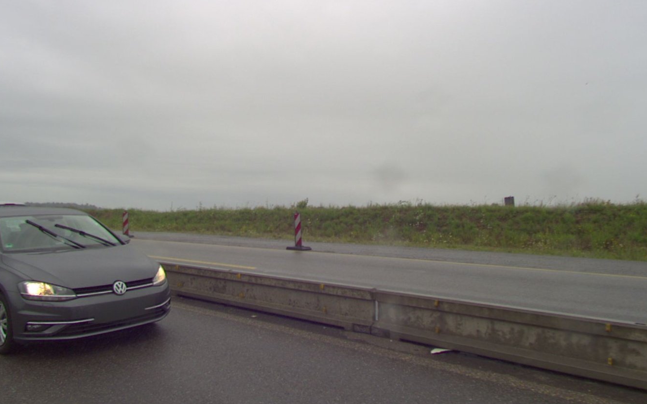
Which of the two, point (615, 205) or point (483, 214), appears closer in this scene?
point (615, 205)

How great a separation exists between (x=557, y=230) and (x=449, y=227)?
4.22m

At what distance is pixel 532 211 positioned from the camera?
20733 mm

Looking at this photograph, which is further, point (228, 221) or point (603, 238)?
point (228, 221)

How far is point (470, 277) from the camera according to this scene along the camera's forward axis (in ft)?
32.2

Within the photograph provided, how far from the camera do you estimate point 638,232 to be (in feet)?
56.0

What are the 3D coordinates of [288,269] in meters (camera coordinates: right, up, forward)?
(-0.83, -1.52, 11.19)

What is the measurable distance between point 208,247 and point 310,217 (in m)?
10.2

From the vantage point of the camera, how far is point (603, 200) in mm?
22119

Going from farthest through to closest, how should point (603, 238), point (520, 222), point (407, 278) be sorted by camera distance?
1. point (520, 222)
2. point (603, 238)
3. point (407, 278)

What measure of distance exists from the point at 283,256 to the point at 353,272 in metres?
3.51

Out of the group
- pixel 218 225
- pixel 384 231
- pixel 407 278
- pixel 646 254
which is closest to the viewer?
pixel 407 278

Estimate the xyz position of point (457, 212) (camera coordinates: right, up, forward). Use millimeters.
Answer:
(6038, -454, 22527)

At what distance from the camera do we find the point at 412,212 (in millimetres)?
23842

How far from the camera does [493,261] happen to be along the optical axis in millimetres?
12631

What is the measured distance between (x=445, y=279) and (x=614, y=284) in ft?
9.23

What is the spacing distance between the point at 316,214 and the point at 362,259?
14098mm

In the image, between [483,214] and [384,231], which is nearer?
[483,214]

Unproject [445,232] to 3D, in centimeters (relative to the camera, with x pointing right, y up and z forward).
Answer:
(529, -129, 2149)

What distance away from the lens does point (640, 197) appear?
18158 millimetres

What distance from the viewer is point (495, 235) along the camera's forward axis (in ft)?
65.9

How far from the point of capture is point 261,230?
27.3 meters

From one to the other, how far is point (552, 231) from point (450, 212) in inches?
183
